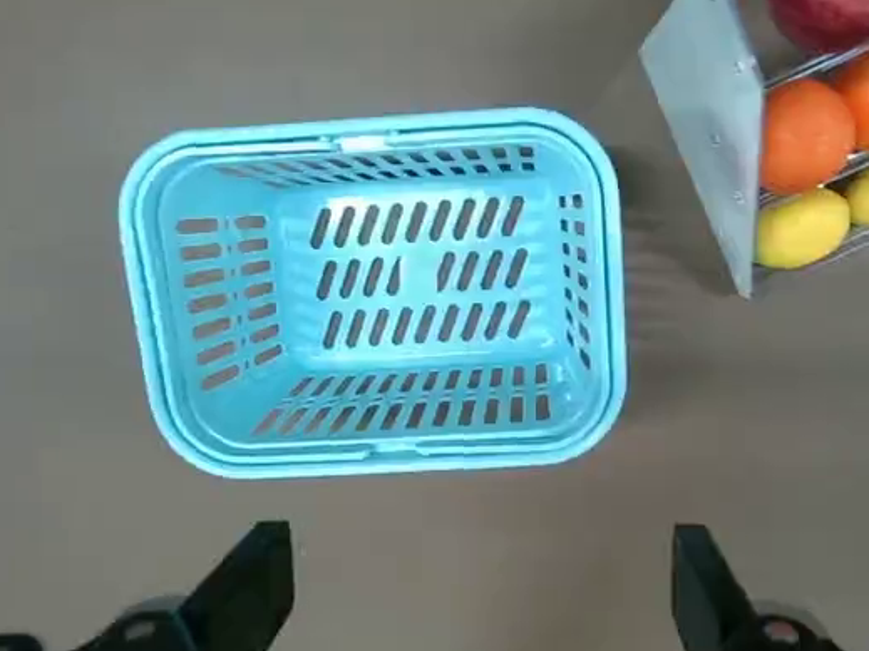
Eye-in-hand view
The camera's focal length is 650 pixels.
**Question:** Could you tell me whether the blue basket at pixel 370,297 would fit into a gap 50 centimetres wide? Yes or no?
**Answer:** yes

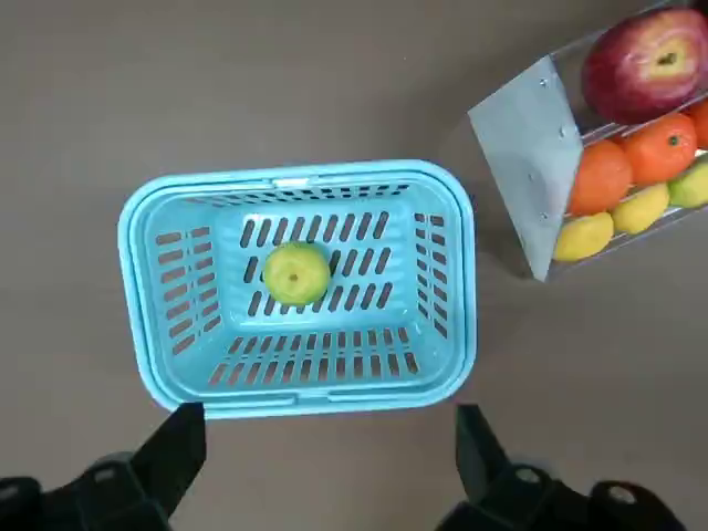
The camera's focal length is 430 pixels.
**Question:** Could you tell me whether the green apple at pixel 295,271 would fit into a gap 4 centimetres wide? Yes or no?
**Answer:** no

